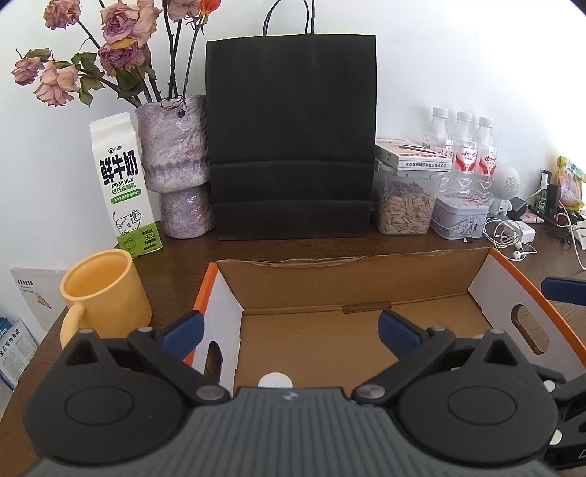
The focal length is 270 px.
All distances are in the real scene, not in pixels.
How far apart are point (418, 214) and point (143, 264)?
464 mm

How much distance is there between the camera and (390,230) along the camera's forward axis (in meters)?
0.448

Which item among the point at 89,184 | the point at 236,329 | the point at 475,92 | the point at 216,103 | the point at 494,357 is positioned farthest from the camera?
the point at 89,184

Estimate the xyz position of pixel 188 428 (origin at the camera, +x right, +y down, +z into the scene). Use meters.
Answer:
(-0.021, 0.038, 0.045)

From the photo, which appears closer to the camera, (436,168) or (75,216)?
(436,168)

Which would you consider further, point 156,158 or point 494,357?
point 156,158

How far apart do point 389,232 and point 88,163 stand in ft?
2.163

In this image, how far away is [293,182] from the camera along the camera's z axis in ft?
1.356

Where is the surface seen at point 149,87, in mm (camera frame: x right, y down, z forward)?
(-219, -244, 329)

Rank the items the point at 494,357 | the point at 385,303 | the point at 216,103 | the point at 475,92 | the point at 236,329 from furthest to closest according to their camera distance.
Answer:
the point at 475,92 → the point at 216,103 → the point at 385,303 → the point at 236,329 → the point at 494,357

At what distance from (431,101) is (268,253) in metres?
0.432

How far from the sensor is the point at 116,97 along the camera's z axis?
41.6 cm

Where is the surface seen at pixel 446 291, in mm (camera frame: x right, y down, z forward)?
(193, 57, 300)

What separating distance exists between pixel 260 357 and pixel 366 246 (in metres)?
0.262

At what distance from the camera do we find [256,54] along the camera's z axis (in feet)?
1.070

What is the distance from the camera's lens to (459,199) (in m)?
0.440

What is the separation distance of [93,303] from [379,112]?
53.1 centimetres

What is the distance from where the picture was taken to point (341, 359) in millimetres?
241

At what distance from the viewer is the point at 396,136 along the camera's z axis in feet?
1.563

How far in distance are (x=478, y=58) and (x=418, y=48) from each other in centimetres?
15.8

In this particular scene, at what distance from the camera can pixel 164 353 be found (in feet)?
0.247

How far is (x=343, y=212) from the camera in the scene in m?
0.433

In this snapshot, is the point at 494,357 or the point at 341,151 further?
the point at 341,151
